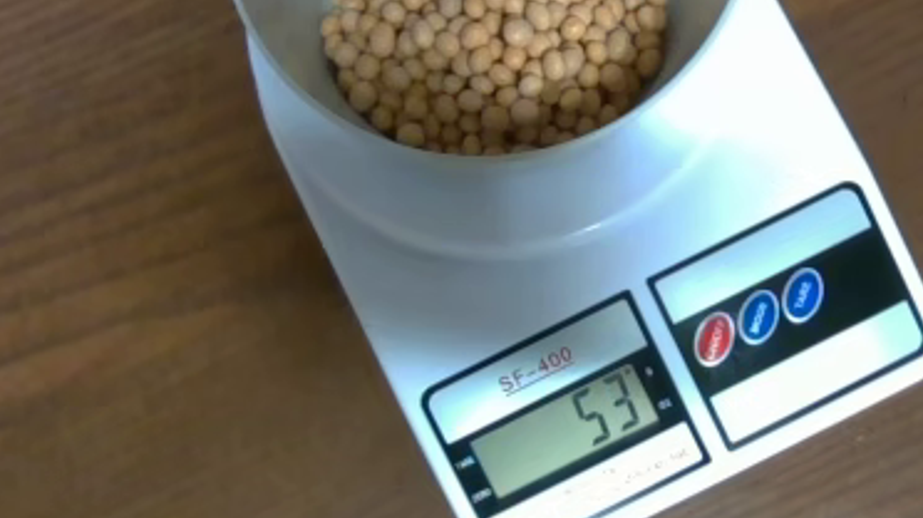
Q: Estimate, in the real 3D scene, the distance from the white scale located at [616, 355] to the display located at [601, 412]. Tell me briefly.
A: The white scale located at [616, 355] and the display located at [601, 412] are 17 millimetres apart.
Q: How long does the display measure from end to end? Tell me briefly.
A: Measured end to end, the display is approximately 51 millimetres.
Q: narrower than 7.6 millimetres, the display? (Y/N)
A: N
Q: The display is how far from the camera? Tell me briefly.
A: Along the camera's viewing axis, the display is 232 millimetres out.
